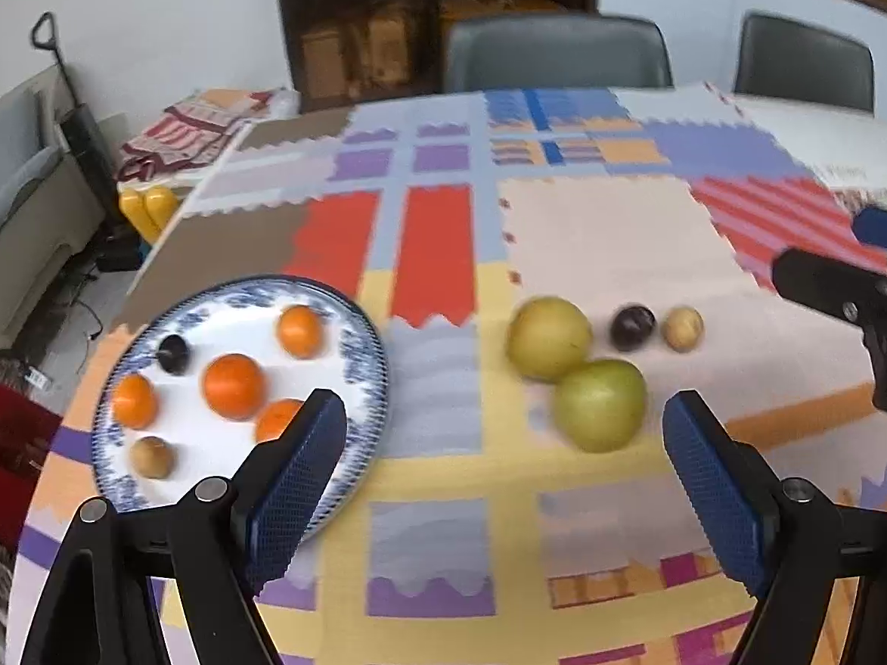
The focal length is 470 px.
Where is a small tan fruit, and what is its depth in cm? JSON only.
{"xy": [681, 328], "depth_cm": 26.9}
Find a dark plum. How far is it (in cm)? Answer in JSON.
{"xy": [172, 353], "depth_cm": 25.1}
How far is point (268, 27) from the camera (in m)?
1.269
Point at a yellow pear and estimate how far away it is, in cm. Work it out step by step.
Pixel: (547, 337)
Opposite edges: (509, 361), (583, 314)
Size in the image = √((583 − 509)² + (361 − 314)²) = 88 px
Actual size ≈ 4.8 cm
Distance = focal length × actual size / size in the image = 470 × 4.8 / 88 = 25.6 cm
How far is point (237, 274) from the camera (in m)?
0.344
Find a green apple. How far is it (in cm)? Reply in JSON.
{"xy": [599, 405], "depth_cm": 21.0}
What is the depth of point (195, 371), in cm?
26.2
